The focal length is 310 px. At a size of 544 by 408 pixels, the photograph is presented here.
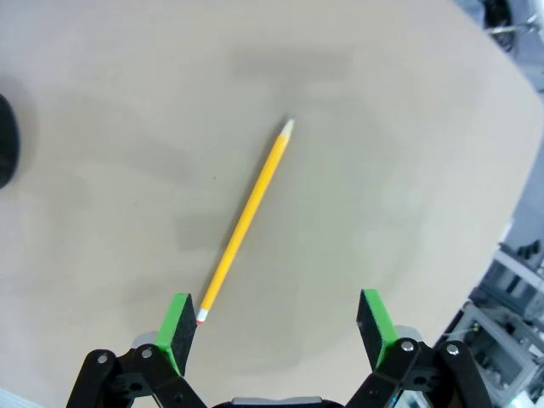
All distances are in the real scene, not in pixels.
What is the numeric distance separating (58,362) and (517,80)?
576 mm

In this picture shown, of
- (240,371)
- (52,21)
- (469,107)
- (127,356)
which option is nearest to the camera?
(127,356)

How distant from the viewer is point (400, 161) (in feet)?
0.778

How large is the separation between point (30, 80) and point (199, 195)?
6.18 inches

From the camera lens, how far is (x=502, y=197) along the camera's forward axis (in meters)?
0.280

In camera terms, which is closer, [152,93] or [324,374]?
[152,93]

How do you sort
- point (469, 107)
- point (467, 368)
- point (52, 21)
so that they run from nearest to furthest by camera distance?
point (467, 368), point (52, 21), point (469, 107)

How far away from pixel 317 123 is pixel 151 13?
0.139 metres

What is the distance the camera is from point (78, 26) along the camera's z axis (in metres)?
0.154

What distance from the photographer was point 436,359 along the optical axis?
0.285 ft

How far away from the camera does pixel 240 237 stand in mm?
226

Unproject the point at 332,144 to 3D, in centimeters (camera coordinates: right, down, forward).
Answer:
(4.4, -4.9, 22.1)

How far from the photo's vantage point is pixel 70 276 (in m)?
0.216

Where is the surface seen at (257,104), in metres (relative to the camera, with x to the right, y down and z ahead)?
(-0.010, -0.072, 0.200)

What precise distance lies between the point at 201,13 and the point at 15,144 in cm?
16.3

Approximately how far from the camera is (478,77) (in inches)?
8.78

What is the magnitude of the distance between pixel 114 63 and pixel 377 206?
0.227 meters

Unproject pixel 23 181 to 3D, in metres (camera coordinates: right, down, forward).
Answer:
(-0.190, -0.023, 0.181)

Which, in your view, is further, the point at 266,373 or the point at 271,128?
the point at 266,373

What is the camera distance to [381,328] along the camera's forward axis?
105 millimetres

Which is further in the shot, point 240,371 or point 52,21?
point 240,371

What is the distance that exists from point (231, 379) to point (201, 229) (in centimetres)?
17.8

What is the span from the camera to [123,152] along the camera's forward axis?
193 millimetres
